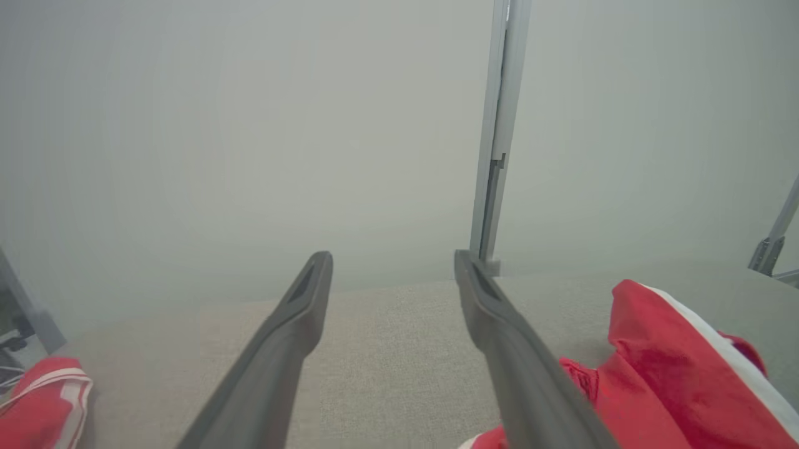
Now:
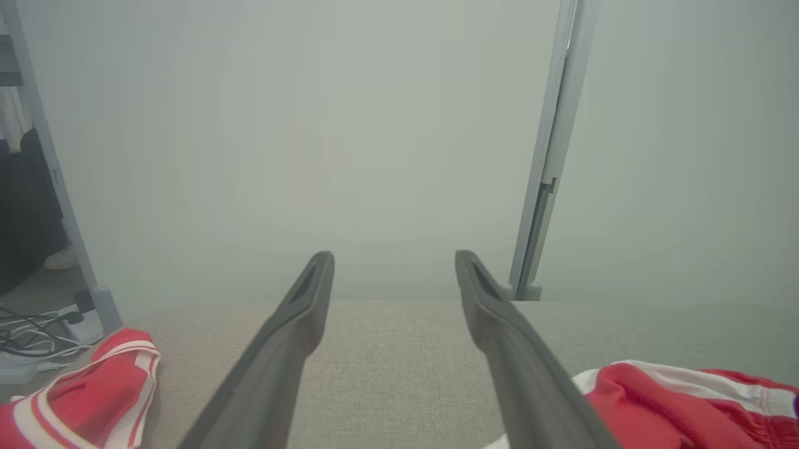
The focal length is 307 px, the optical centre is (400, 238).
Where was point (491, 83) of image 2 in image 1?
[433, 59]
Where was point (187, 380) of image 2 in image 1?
[124, 405]
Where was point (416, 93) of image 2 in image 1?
[356, 73]
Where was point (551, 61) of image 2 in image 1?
[492, 33]
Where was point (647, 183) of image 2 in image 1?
[591, 151]
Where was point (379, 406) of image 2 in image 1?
[331, 406]
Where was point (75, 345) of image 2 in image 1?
[20, 373]
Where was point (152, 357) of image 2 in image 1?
[82, 384]
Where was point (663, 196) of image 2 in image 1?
[608, 163]
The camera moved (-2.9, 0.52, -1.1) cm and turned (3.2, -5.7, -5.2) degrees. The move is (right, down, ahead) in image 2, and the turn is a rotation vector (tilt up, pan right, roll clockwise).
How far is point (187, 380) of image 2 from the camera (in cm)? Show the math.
In image 1: (124, 405)
Lens distortion: too large to triangulate
Estimated depth ≈ 28.6 cm
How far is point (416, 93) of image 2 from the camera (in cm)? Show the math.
In image 1: (356, 73)
Lens distortion: small
Corrected for the turn = (356, 73) rotated by (-3.2, 5.7, 5.2) degrees = (401, 94)
Shift in x = 401 - 416 = -15 px
Pixels from centre = 401 - 400 = 1 px
Depth = (focal length · move right - pixels from centre · move ahead) / shift = (307 · (-2.9) - 1 · (-1.1)) / (-15) = (-890.3 - (-1.1)) / (-15) = -889.2 / (-15) = 59.3 cm
